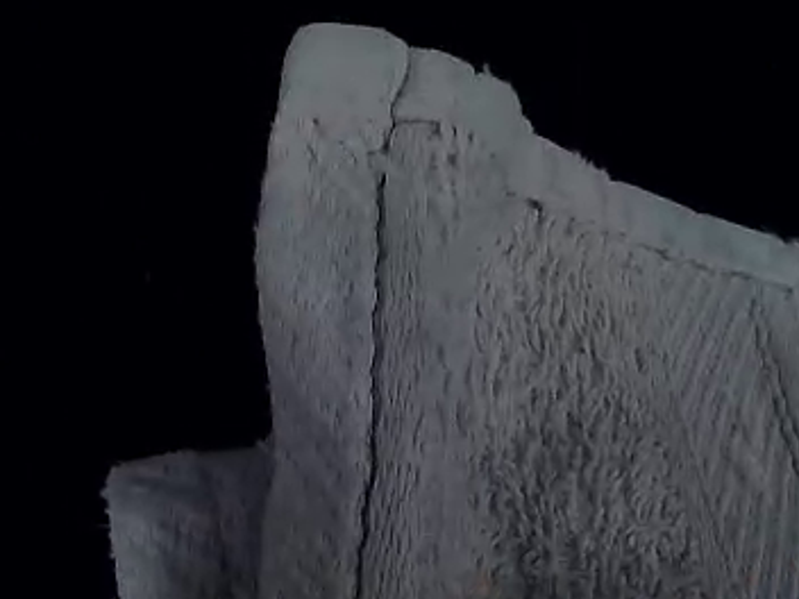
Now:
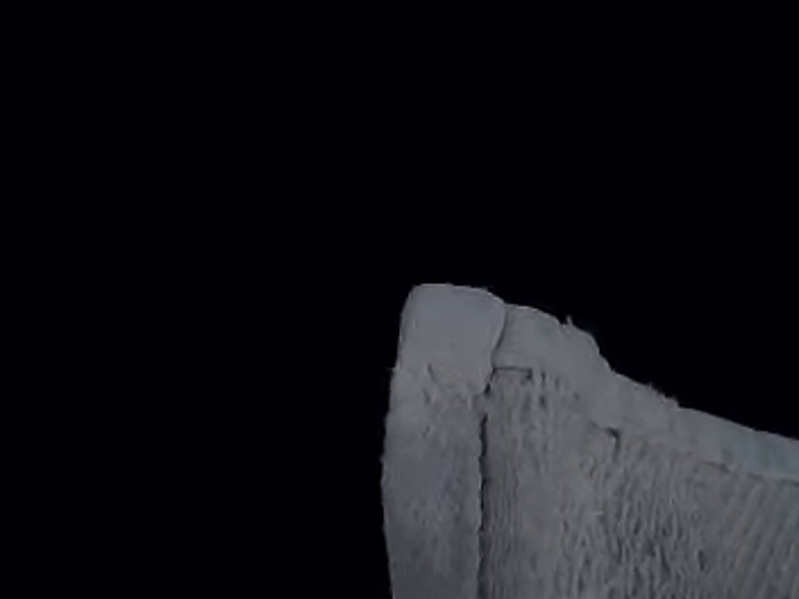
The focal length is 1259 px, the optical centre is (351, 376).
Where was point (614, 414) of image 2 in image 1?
[536, 182]
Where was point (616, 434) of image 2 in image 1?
[538, 206]
